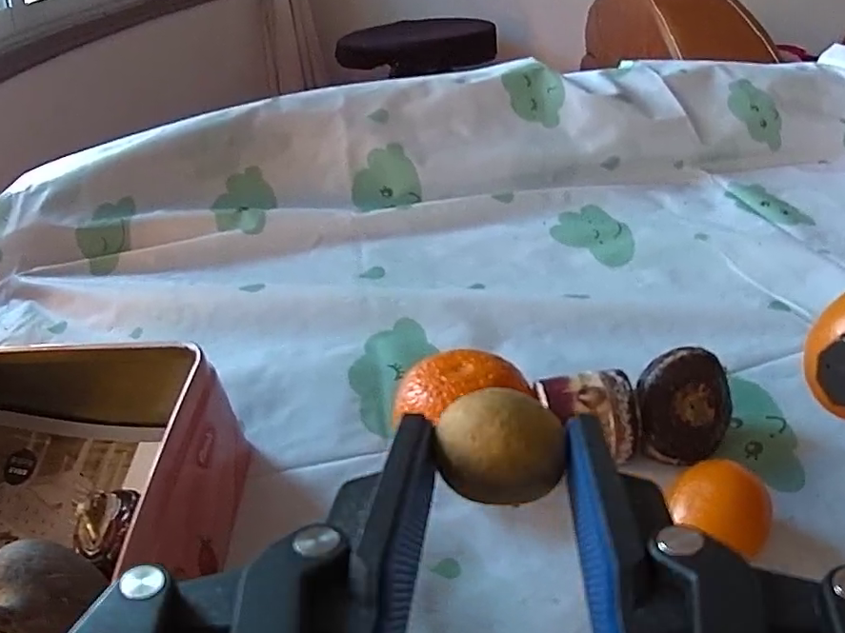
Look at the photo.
<question>If a crop box centered on the yellow-brown round fruit @ [502, 443] were slid until it was centered on the orange fruit @ [718, 499], would it slide left or right?</question>
<answer>Right.</answer>
<question>Cutting a strip off one side of this photo to lose the orange fruit @ [718, 499] but keep the yellow-brown round fruit @ [502, 443], which side should I cut, left or right?</question>
<answer>Right.</answer>
